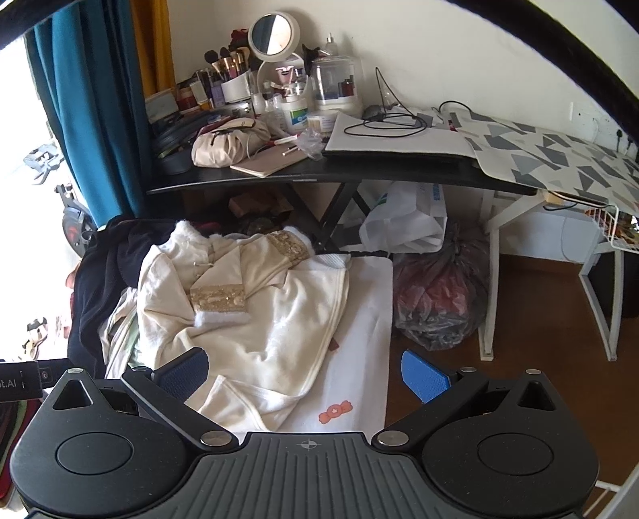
What's the range from the camera to point x=354, y=205 (inches)? Leave out the unit. 49.8
depth of point x=173, y=503
[inches] Leave out the unit. 1.3
Identify whichever of point x=471, y=149 and point x=163, y=335 lies farther from the camera. point x=471, y=149
How far from the camera would you say point x=419, y=174 is (inches)? Leave out the unit. 25.1
Quick sanity check: point x=244, y=348 more than 50 in out from the camera? (Y/N) N
What is the direct line distance between point x=244, y=348 and point x=471, y=149 (inches)? Leave out the unit. 27.5
How far back from the lens is point x=326, y=371 (inches)? Leave out the unit. 21.0
